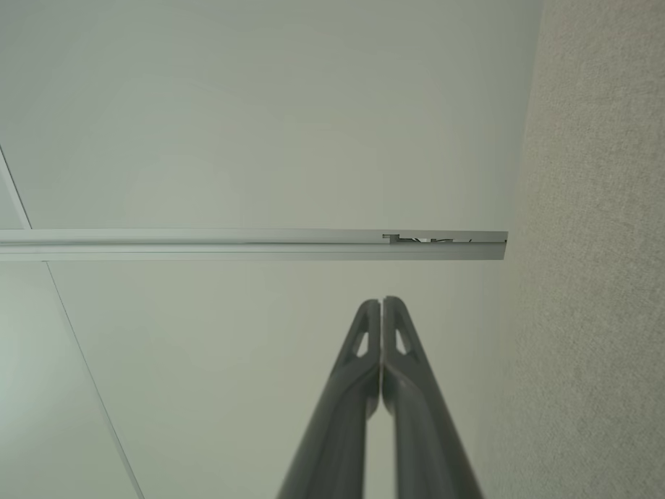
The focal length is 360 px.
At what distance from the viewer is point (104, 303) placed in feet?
2.924

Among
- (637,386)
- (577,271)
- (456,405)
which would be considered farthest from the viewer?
(456,405)

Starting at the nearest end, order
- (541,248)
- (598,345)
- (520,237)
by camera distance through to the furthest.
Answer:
(598,345) → (541,248) → (520,237)

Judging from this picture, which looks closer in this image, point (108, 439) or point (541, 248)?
point (541, 248)

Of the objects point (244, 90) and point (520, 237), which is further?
point (244, 90)

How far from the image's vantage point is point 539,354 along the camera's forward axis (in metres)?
0.275

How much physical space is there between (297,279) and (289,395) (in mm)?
338

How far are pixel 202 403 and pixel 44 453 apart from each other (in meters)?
0.485

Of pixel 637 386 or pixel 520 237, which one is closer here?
pixel 637 386

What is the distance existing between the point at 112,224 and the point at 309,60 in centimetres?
53.0

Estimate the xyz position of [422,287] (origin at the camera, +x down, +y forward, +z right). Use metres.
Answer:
(0.084, 0.784, 0.199)

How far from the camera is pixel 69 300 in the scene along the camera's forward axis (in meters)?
0.899

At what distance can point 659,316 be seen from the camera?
0.497 ft

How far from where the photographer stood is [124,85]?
2.325 ft

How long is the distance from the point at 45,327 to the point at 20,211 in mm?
304

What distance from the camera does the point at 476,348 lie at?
32.28 inches

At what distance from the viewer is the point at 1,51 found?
2.334ft

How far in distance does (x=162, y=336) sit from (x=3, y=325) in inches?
16.22

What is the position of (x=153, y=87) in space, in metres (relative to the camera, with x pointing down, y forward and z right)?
(-0.292, 0.704, -0.322)

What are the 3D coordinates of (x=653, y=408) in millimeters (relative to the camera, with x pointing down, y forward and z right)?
(78, 150, 156)

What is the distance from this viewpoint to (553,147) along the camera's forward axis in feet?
0.928

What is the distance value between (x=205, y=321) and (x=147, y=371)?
236 mm

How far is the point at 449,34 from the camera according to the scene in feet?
2.013
